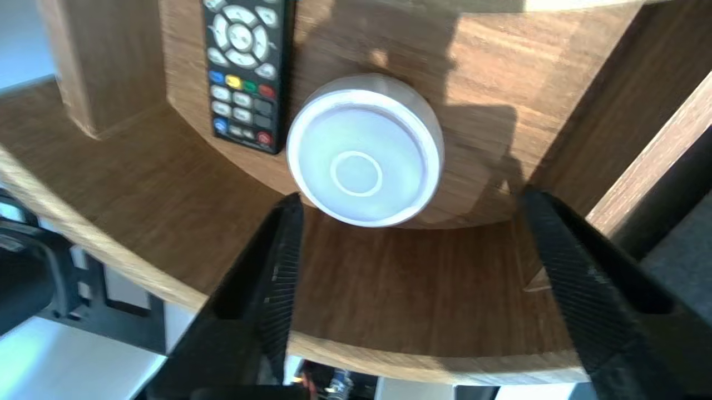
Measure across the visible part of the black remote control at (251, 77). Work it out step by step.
Physical size ≈ 5.1 cm
Edges: (208, 77), (287, 77)
Size in the image = 287 - 208 = 79 px
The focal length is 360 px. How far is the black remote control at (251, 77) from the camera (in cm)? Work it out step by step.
Depth = focal length * physical size / size in the image = 360 * 5.1 / 79 = 23.2 cm
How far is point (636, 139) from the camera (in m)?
0.146
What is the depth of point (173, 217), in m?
0.222
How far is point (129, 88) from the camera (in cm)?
22.4
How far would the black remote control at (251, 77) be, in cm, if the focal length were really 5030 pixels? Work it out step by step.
Depth = focal length * physical size / size in the image = 5030 * 5.1 / 79 = 324.7 cm
